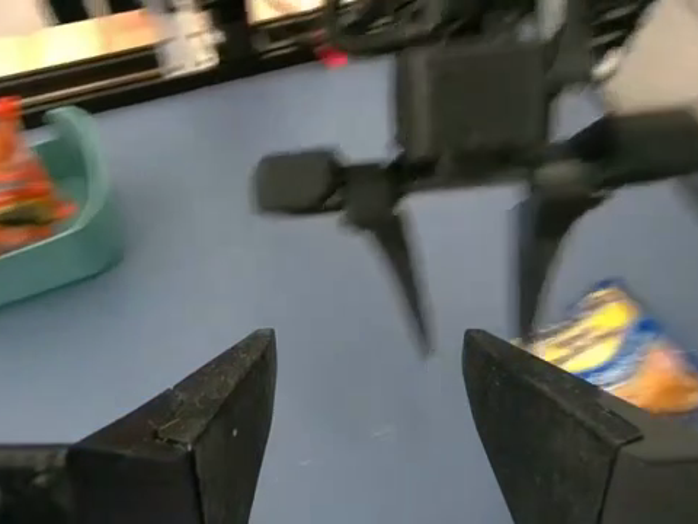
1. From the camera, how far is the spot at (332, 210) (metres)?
It's roughly 0.208 m from the lens.
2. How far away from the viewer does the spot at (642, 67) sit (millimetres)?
I'd estimate 1592 mm.
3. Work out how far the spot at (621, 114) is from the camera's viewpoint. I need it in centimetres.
The camera is 18.2 cm from the spot at (621, 114).
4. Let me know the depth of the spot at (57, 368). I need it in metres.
Roughly 0.358 m.
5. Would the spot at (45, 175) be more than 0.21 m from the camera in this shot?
yes
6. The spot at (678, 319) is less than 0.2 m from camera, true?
no
